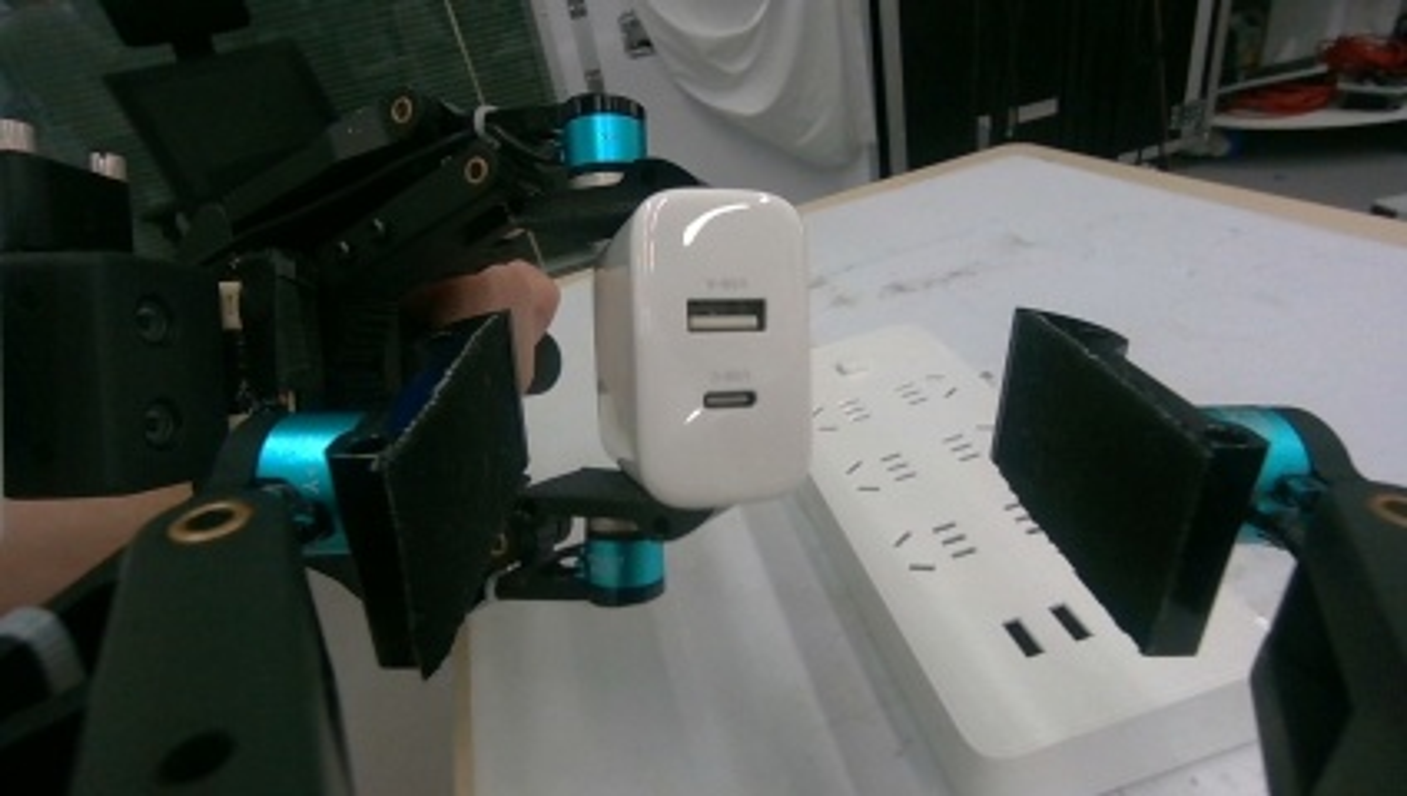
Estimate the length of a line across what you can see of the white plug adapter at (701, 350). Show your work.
True size ≈ 4.9 cm
Edges: (701, 190), (701, 505)
Size in pixels = 505 - 190 = 315 px
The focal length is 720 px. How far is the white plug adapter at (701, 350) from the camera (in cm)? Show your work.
Distance = focal length · true size / size in pixels = 720 · 4.9 / 315 = 11.2 cm
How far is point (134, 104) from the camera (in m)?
1.495
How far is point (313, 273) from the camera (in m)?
0.150
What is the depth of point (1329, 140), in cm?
227.5
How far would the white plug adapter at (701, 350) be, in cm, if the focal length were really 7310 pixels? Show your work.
Distance = focal length · true size / size in pixels = 7310 · 4.9 / 315 = 113.7 cm
